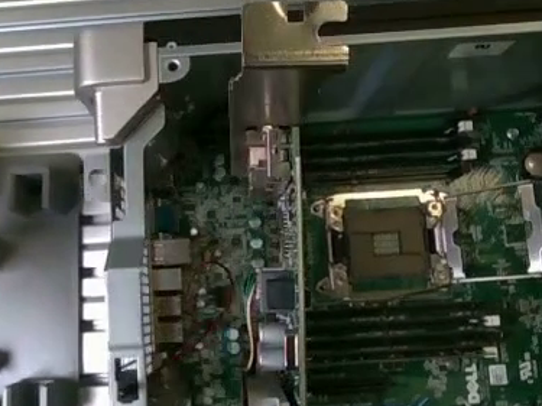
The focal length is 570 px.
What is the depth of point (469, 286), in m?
0.40
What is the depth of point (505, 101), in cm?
39.3
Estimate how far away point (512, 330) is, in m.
0.39
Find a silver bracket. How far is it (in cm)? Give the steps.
Position in the image: (117, 68)
Edge pixels: (115, 26), (120, 140)
Apparent span = √((120 − 115)² + (140 − 26)²) = 114 px
Real span ≈ 5.5 cm
Depth = focal length × real span / apparent span = 570 × 5.5 / 114 = 27.5 cm
